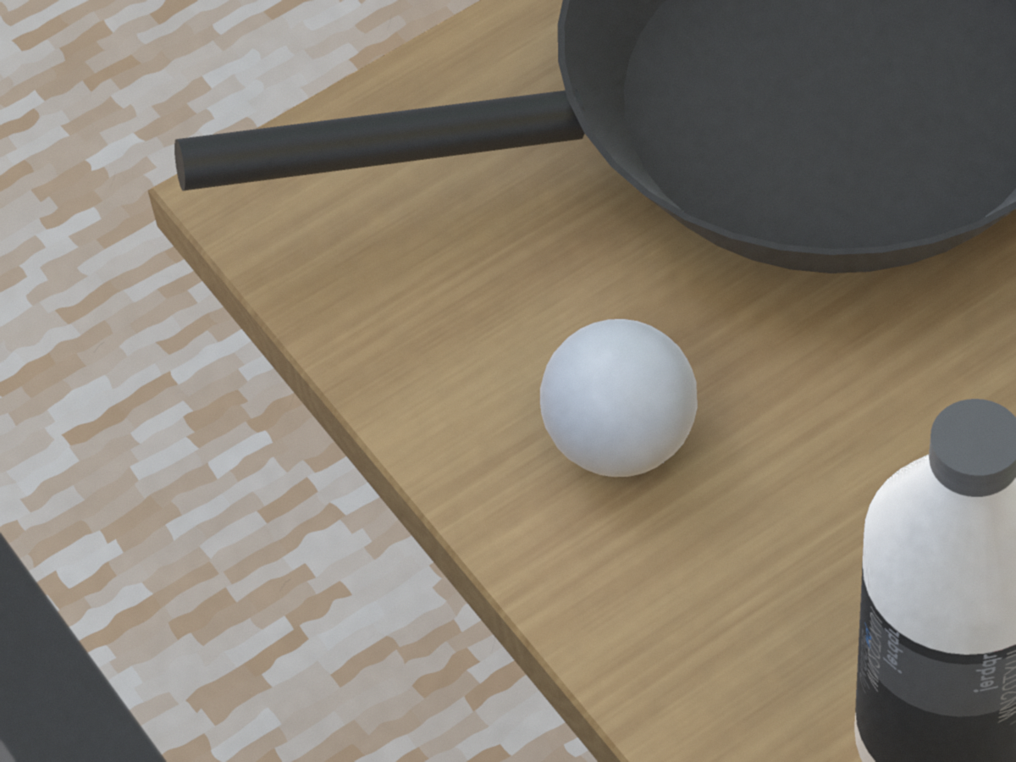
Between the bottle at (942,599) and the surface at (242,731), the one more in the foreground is the bottle at (942,599).
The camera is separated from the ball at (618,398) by 1.19 m.
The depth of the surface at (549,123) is 1.29 m.
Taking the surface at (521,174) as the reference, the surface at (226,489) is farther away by 0.82 m.
